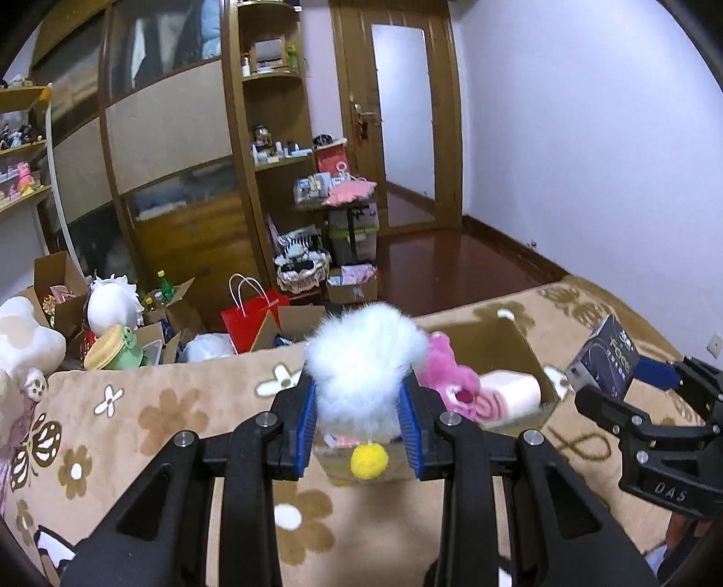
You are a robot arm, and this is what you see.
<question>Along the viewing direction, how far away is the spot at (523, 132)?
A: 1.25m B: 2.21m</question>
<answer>A</answer>
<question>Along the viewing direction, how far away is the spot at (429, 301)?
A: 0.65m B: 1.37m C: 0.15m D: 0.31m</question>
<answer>B</answer>
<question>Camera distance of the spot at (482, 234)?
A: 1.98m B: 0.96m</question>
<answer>A</answer>
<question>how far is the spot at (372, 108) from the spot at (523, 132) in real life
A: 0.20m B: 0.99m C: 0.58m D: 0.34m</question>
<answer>B</answer>
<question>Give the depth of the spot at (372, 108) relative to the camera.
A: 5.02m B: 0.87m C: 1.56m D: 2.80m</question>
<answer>C</answer>
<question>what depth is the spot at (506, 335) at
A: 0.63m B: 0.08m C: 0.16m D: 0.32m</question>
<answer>D</answer>
